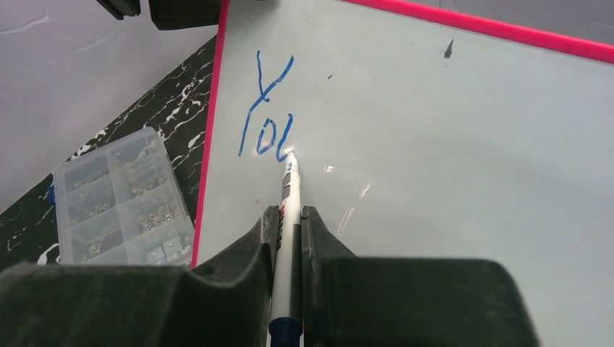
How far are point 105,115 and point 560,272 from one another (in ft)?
1.978

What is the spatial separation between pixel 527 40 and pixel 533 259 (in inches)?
3.96

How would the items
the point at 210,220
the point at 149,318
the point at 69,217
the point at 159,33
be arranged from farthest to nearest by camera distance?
the point at 159,33, the point at 69,217, the point at 210,220, the point at 149,318

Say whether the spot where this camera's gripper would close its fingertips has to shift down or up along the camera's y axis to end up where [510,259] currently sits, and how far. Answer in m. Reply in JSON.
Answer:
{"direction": "down", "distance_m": 0.024}

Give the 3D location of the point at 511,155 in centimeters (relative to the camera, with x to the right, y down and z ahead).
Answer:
(9.4, -1.0, 14.3)

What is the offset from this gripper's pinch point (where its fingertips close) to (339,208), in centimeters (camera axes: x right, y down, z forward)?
(2.8, 0.2, 4.7)

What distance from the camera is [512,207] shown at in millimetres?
148

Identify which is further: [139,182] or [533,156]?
[139,182]

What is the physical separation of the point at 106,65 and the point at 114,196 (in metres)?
0.250

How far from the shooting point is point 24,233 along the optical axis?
0.402 meters

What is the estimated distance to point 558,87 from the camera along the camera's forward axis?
12.8 centimetres

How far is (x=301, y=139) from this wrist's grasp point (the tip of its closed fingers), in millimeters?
63

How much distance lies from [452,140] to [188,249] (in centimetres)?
28.3

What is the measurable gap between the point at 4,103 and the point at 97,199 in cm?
19.7

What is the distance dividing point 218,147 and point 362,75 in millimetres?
121

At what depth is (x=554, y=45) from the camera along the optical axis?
0.125m

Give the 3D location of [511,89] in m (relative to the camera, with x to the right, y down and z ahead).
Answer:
(0.089, -0.038, 0.136)

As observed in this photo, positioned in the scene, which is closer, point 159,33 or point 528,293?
point 528,293

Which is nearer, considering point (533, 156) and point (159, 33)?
point (533, 156)

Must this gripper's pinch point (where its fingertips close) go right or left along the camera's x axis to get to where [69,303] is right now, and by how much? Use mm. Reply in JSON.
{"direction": "left", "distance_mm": 16}

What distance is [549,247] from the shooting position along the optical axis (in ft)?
0.475

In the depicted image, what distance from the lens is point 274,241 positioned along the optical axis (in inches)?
4.28

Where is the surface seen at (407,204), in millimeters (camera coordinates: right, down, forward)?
(55, 16, 174)

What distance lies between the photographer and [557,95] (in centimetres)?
12.9

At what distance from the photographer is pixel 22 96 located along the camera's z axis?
42.0 centimetres

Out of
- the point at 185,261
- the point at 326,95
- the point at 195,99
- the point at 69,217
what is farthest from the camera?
the point at 195,99

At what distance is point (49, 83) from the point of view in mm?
439
